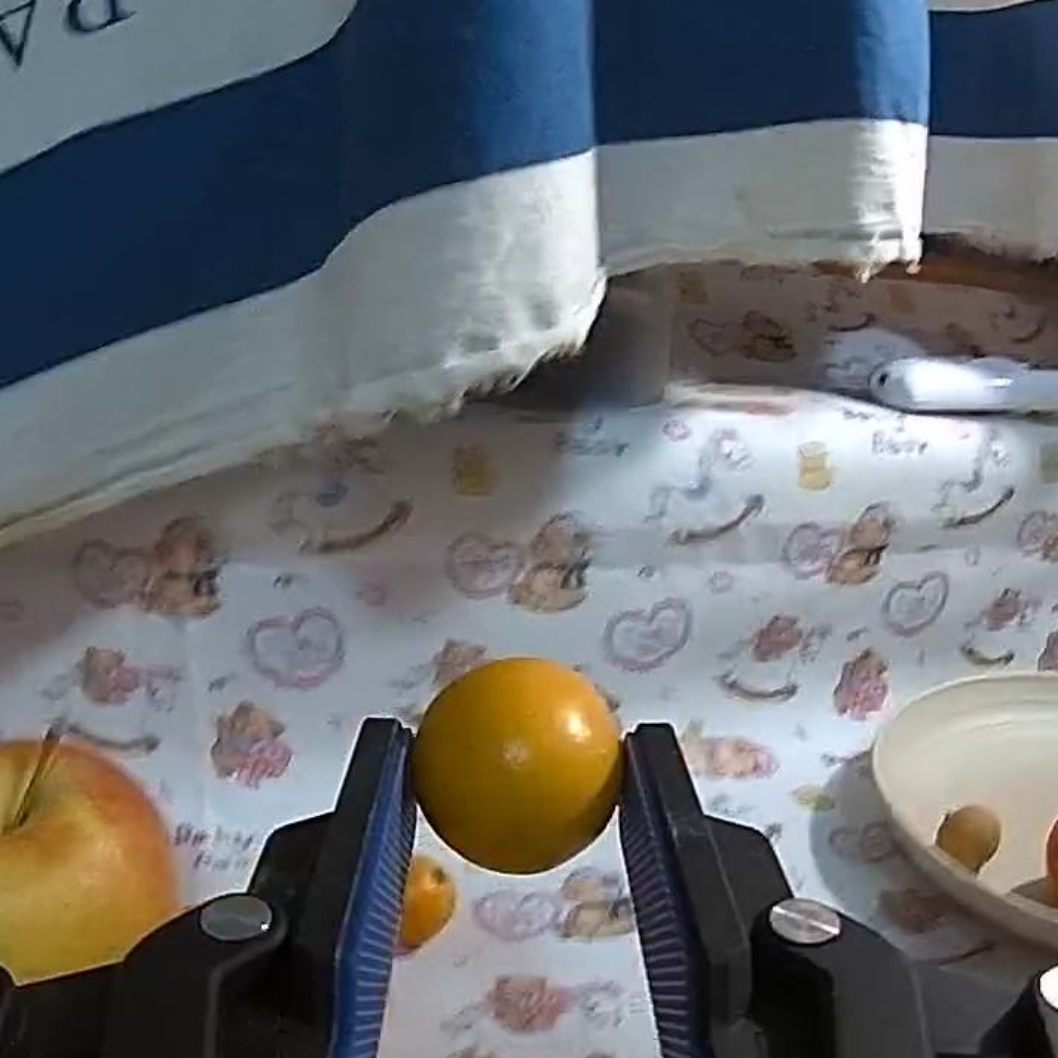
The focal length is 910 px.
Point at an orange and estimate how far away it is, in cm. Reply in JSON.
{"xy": [514, 755], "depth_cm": 11.1}
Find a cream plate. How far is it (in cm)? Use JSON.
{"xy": [1011, 742], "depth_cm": 35.0}
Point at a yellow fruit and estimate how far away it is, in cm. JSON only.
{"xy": [433, 896], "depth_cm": 25.6}
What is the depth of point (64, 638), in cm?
29.6
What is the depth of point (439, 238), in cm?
20.9
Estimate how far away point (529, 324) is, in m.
0.222
